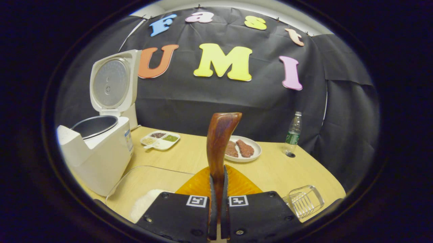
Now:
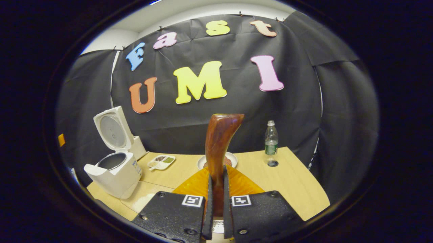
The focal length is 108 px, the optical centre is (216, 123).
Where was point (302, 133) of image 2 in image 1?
[304, 135]
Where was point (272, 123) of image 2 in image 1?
[299, 113]
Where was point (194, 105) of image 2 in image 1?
[213, 81]
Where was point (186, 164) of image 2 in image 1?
[196, 146]
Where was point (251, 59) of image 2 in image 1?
[279, 57]
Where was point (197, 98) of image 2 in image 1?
[220, 75]
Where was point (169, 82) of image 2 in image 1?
[191, 53]
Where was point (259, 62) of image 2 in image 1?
[286, 62]
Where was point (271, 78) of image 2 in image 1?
[293, 78]
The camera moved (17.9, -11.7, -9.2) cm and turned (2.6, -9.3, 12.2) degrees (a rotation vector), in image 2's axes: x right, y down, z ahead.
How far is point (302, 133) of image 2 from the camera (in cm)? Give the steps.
In image 1: (304, 135)
Lens distortion: too large to triangulate
Depth ≈ 64.2 cm
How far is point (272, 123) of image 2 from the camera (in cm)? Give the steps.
In image 1: (299, 113)
Lens distortion: too large to triangulate
Depth ≈ 41.7 cm
